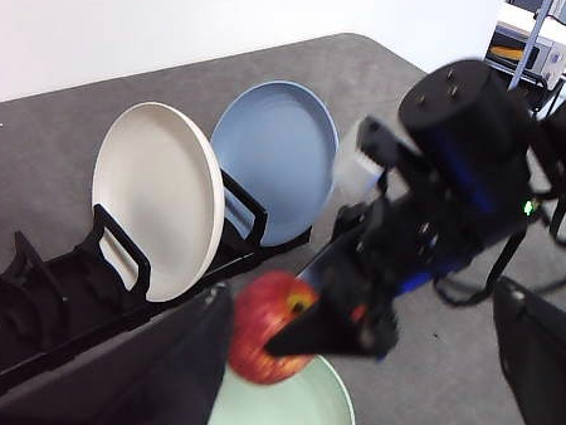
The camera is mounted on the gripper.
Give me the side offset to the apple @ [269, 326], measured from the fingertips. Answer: left 63mm
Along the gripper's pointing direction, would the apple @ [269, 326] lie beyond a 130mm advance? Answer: yes
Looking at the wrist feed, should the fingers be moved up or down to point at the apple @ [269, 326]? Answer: down
